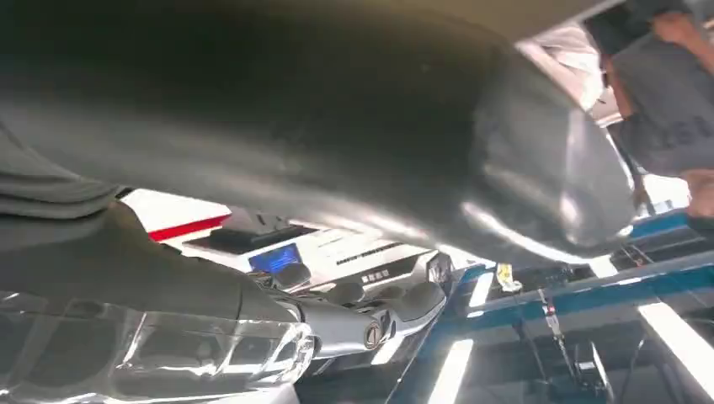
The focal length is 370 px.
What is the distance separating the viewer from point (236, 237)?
4.560 ft

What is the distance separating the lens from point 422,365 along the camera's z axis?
3.304 m

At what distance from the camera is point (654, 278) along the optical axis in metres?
3.339

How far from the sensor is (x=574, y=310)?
138.19 inches

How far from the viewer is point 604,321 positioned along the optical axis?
10.596ft

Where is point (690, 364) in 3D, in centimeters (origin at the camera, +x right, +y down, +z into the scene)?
(196.6, 94.2, 213.6)

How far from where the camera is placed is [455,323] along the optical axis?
3632 millimetres

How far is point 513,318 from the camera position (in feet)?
11.624

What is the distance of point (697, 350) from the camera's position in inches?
86.65

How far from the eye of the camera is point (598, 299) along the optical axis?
3.466 metres
